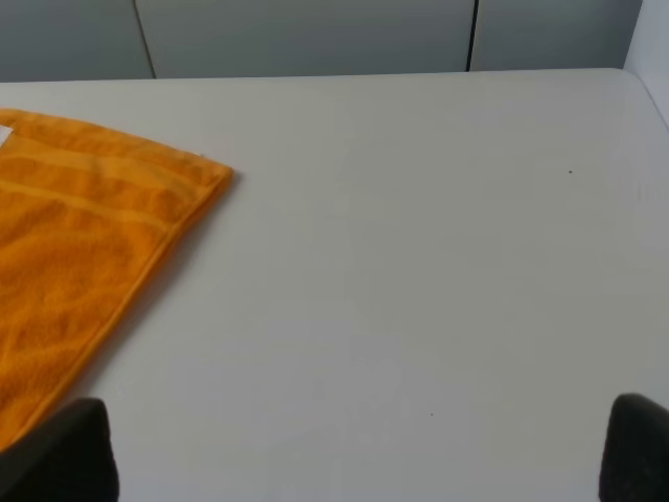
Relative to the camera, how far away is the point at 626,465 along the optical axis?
0.12 metres

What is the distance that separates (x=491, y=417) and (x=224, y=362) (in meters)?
0.17

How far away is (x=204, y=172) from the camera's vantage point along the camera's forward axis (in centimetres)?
53.6

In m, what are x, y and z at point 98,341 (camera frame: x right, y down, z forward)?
(-0.158, 0.059, 0.427)

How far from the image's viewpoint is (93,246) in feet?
1.59

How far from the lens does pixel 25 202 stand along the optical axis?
513 millimetres

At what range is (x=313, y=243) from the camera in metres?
0.48

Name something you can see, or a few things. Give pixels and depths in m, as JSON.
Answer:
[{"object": "towel", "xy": [85, 263], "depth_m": 0.474}]

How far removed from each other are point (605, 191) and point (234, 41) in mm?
434

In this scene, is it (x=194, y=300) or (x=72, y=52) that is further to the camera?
(x=72, y=52)

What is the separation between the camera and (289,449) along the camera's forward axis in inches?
14.83

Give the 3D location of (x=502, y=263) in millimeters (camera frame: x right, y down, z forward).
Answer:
(121, 8, 466)

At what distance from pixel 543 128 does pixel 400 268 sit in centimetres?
21.0

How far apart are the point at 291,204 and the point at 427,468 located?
236 mm

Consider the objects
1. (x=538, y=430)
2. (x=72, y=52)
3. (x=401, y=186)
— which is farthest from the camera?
(x=72, y=52)

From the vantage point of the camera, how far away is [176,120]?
1.941ft

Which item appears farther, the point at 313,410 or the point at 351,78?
the point at 351,78

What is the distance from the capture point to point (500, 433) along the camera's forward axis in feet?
1.24
